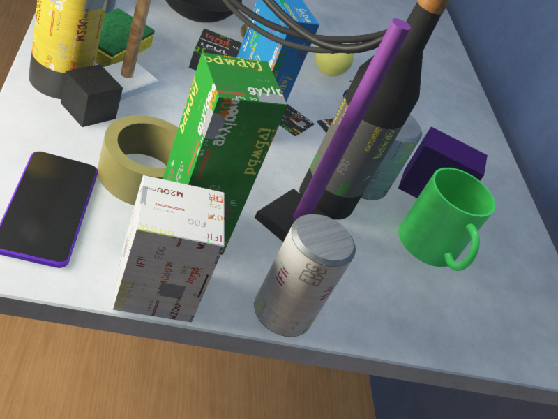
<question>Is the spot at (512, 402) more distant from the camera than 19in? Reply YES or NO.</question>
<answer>YES</answer>
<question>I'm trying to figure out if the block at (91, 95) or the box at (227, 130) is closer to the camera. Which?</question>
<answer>the box</answer>
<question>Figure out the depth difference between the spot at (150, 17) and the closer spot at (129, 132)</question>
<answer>roughly 10.4in</answer>
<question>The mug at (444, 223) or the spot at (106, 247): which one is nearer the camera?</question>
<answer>the spot at (106, 247)</answer>
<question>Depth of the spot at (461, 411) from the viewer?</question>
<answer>roughly 46.1in</answer>
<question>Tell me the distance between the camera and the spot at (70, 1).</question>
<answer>roughly 29.9in</answer>
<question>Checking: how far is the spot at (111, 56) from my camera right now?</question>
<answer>roughly 35.8in</answer>
